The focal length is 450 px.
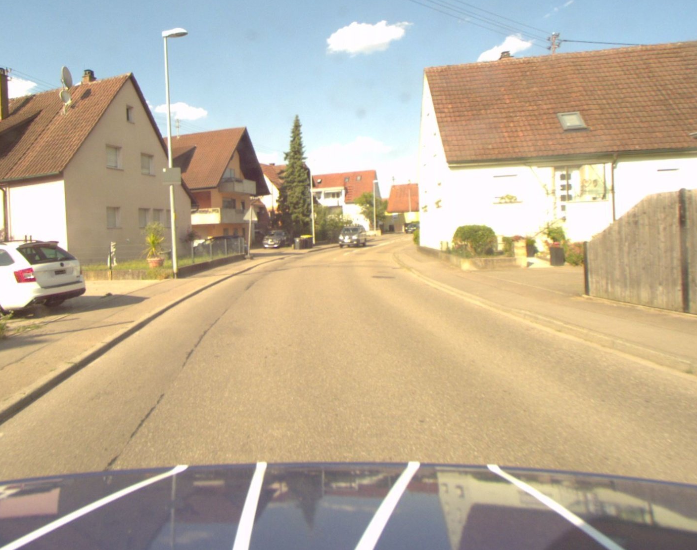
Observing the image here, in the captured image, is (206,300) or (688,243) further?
(206,300)

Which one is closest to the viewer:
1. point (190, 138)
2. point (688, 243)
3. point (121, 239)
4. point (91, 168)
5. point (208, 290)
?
point (688, 243)

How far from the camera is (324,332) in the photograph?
27.7 ft

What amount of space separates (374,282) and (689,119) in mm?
15540

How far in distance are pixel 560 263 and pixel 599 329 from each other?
912 centimetres

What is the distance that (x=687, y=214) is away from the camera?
751cm

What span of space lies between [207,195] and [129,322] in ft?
99.0

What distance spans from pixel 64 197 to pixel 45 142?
12.4 feet

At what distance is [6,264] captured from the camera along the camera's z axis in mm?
6919

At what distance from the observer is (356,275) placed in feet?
63.1

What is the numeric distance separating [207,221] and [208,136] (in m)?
9.73

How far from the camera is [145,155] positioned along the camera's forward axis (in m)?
21.4

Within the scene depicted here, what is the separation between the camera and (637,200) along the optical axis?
20.9m

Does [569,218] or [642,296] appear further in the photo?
[569,218]

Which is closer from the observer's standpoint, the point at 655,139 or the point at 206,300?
the point at 206,300

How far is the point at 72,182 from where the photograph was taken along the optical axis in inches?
646

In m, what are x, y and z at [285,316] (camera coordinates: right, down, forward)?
(-1.51, 0.90, 10.06)

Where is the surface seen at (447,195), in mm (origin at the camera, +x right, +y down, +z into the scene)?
(4120, -3583, 21123)

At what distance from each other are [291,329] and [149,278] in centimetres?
759

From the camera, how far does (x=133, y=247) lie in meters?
20.4

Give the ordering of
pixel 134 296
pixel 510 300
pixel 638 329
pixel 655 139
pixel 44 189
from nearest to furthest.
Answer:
pixel 638 329 → pixel 134 296 → pixel 510 300 → pixel 44 189 → pixel 655 139

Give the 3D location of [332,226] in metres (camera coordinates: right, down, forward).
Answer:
(-2.41, -5.72, 52.88)

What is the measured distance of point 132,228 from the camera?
66.5ft
